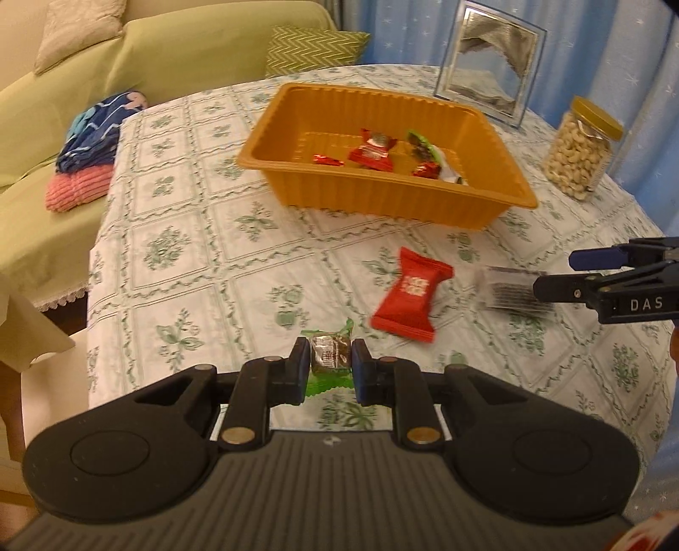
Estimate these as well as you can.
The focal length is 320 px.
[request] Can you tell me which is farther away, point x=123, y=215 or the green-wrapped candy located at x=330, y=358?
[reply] point x=123, y=215
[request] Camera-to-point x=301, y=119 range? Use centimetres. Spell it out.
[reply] thirty-eight centimetres
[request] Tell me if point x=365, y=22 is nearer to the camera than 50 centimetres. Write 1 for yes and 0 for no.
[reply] 0
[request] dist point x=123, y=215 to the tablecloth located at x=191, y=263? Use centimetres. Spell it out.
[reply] twelve centimetres
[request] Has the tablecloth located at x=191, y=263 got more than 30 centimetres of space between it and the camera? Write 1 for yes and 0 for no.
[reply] 0
